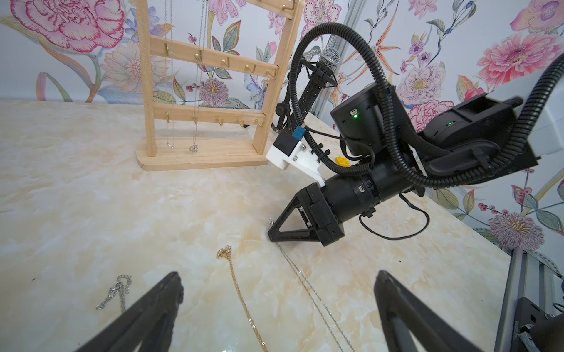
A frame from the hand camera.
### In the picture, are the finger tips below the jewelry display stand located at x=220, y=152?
yes

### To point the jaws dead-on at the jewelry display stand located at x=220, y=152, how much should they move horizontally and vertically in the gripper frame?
left 12.1 centimetres, down 6.3 centimetres

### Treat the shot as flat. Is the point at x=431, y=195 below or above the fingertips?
above

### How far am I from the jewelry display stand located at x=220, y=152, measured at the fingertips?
roughly 34.6 centimetres

